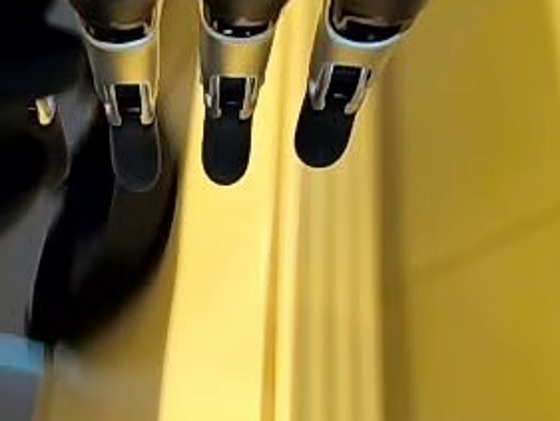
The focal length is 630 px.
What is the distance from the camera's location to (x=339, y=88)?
16.3 centimetres

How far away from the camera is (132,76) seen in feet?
0.508

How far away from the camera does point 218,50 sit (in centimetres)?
15.6

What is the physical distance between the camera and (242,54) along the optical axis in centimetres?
15.8

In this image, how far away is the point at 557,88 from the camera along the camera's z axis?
0.611 metres

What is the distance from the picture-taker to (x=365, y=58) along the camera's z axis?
14.0 cm

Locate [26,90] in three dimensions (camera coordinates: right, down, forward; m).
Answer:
(-0.027, -0.013, 0.065)

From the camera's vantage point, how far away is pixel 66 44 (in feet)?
0.228

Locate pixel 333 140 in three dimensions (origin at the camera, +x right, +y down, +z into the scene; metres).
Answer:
(0.015, -0.019, 0.186)

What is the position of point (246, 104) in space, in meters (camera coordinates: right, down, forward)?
(-0.010, -0.030, 0.188)

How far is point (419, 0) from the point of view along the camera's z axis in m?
0.114

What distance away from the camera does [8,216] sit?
0.068 meters
